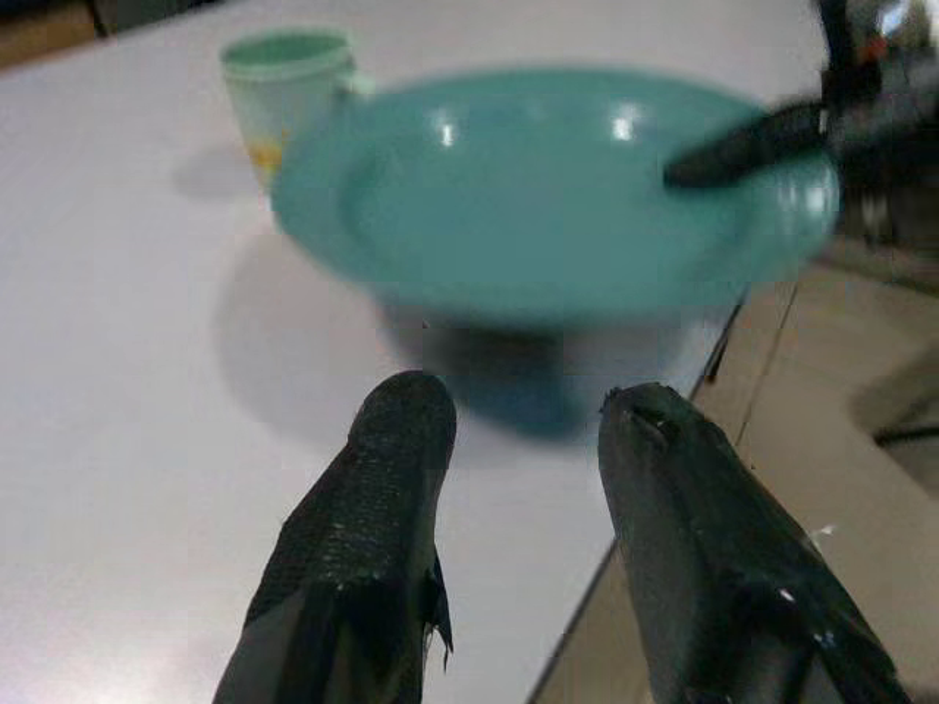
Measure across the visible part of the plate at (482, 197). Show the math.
Real span ≈ 22.5 cm
Edge pixels: (272, 197), (838, 197)
Span in the image = 838 - 272 = 566 px
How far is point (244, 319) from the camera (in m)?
0.291
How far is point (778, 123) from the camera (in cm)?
24.3
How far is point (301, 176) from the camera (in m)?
0.271
